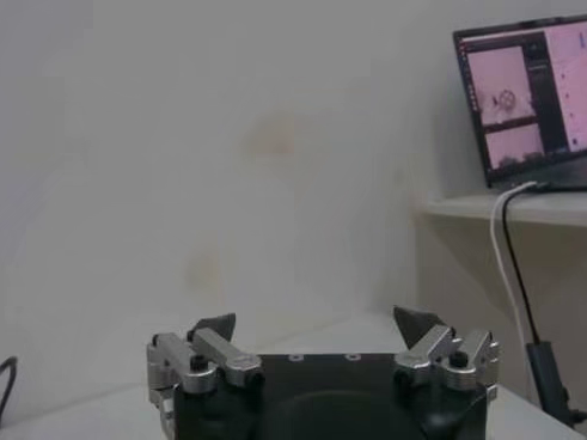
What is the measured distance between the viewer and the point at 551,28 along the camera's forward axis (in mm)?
682

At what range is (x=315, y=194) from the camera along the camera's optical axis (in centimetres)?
66.5

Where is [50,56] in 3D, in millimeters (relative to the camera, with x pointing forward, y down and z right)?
(549, -226, -337)

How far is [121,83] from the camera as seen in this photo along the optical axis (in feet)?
1.887

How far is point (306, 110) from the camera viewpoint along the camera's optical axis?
65.7cm

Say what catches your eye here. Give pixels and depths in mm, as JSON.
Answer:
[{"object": "laptop", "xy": [552, 103], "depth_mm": 667}]

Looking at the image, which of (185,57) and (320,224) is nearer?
(185,57)

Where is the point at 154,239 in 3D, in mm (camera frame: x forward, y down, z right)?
(596, 30, -209)

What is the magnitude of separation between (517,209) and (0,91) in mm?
686

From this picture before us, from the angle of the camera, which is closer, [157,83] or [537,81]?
[157,83]

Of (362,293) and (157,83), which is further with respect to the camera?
(362,293)

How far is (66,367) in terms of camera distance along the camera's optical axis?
1.866 ft

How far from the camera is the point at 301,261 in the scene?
0.663m

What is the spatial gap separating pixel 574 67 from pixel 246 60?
1.876 ft

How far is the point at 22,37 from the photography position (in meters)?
0.539

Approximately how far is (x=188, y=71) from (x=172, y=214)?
21.9cm

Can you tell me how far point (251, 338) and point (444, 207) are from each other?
0.383 m

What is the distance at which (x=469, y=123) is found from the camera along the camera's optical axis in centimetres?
75.1
